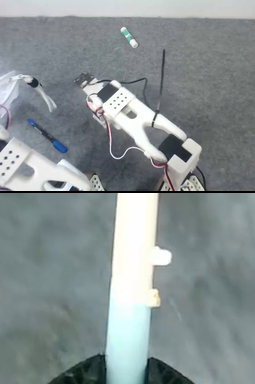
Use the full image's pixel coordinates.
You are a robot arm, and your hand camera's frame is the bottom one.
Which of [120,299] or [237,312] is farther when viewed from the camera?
[237,312]

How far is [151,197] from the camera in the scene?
0.409 ft

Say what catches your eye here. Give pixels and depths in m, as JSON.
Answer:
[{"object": "white pen", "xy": [138, 194], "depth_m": 0.123}]

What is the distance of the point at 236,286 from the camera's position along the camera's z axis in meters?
0.159

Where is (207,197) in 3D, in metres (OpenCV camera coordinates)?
(0.029, -0.033, 0.149)

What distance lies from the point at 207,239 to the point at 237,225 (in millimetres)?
12

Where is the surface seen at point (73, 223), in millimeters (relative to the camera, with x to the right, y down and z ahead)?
(-20, -24, 155)

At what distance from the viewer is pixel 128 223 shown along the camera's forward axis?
12.4 cm

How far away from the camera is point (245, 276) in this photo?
0.518 feet

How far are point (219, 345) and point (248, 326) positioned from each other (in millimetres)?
14

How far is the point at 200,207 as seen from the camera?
15.0cm

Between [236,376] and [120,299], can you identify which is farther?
[236,376]

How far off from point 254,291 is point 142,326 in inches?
2.25

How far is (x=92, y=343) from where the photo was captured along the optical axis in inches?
6.78

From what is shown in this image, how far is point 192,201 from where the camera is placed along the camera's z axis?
15.0 centimetres

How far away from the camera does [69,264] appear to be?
161 millimetres

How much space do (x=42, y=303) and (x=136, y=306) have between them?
56 mm
